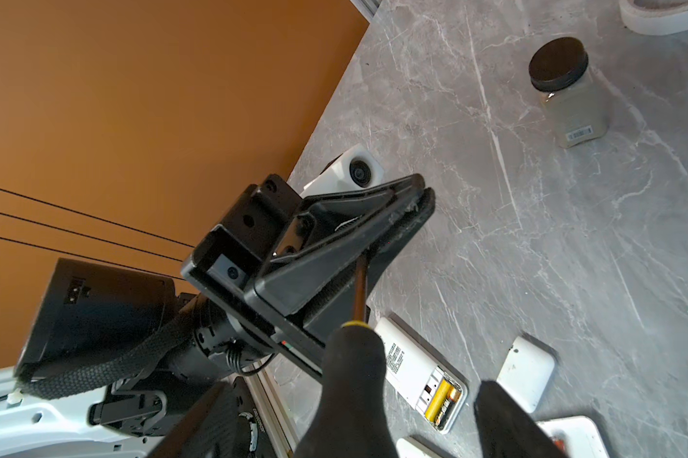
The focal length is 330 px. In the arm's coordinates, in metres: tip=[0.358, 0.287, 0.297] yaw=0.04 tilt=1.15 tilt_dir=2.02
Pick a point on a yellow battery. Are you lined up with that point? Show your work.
Yellow battery: pixel (443, 389)
Going straight down, the gripper lands at: (568, 405)
Offset right in the picture: about -0.110 m
Offset up in the picture: about 0.016 m
Picture right, in the arm's axes = (cos(yaw), sin(yaw)) = (cos(0.04), sin(0.04)) = (0.999, 0.040)
Picture up, in the arm's axes = (-sin(yaw), cos(yaw)) = (-0.040, 0.999)
Move = offset right * picture right + offset up * picture up = -0.110 * (0.999, 0.040) + 0.016 * (-0.040, 0.999) = (-0.111, 0.012) m
New position = tip + move = (0.358, 0.287) + (-0.111, 0.012) = (0.247, 0.299) m
Length of the move = sqrt((-0.111)^2 + 0.012^2) = 0.112 m
Lined up (within 0.02 m)? 0.112 >= 0.02, so no
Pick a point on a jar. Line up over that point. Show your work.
Jar: pixel (573, 95)
Going straight down, the gripper lands at: (568, 405)
Offset right in the picture: about 0.088 m
Offset up in the picture: about 0.218 m
Picture right, in the arm's axes = (cos(yaw), sin(yaw)) = (cos(0.04), sin(0.04)) = (0.999, 0.040)
Picture up, in the arm's axes = (-sin(yaw), cos(yaw)) = (-0.040, 0.999)
Move = offset right * picture right + offset up * picture up = 0.088 * (0.999, 0.040) + 0.218 * (-0.040, 0.999) = (0.079, 0.221) m
New position = tip + move = (0.358, 0.287) + (0.079, 0.221) = (0.437, 0.508) m
Length of the move = sqrt(0.079^2 + 0.221^2) = 0.235 m
Already lined up (within 0.02 m)? 0.235 >= 0.02, so no
